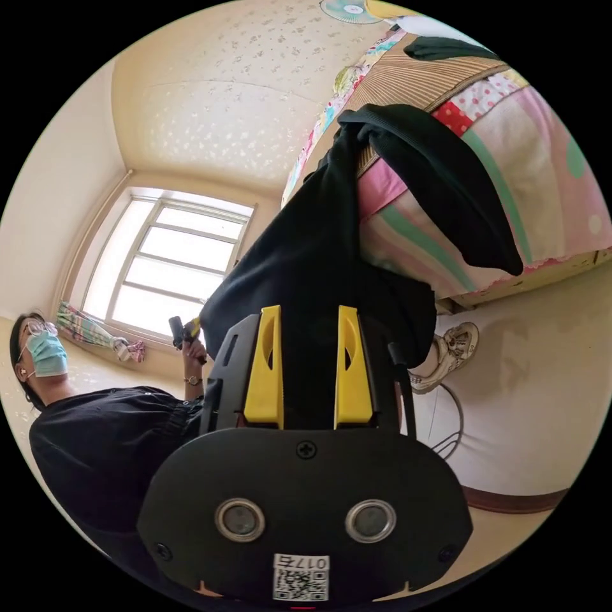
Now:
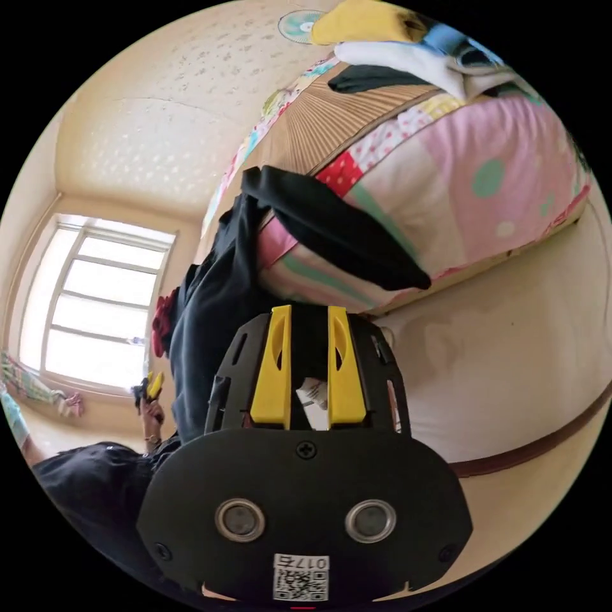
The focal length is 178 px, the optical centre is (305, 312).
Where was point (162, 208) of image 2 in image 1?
[240, 182]
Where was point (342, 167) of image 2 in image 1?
[448, 115]
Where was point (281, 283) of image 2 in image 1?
[374, 243]
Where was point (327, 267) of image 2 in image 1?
[432, 226]
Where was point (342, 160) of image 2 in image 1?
[447, 109]
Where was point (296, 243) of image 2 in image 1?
[403, 191]
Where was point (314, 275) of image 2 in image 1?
[415, 236]
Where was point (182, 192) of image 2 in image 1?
[259, 168]
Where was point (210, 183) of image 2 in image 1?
[288, 159]
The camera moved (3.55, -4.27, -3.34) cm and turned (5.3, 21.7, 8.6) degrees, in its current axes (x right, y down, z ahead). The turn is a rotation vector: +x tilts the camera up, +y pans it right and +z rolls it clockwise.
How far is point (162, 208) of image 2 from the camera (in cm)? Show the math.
In image 1: (240, 182)
Lens distortion: too large to triangulate
Estimated depth ≈ 149.8 cm
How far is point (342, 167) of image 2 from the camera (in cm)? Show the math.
In image 1: (448, 115)
Lens distortion: too large to triangulate
Estimated depth ≈ 17.1 cm
